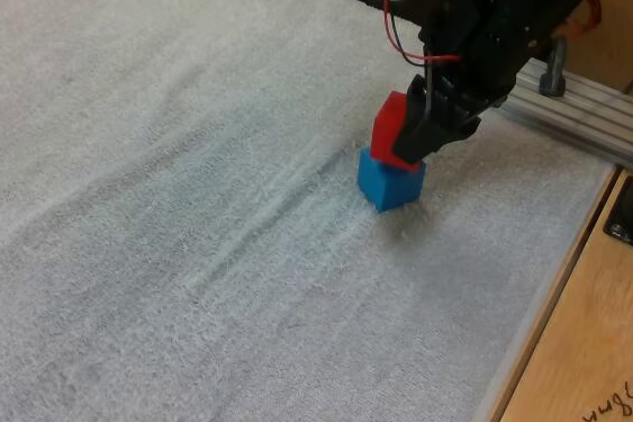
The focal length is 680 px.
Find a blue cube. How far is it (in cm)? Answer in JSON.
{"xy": [389, 187], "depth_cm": 56.2}
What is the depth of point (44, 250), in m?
0.534
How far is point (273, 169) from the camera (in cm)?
60.9
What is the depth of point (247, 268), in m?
0.536
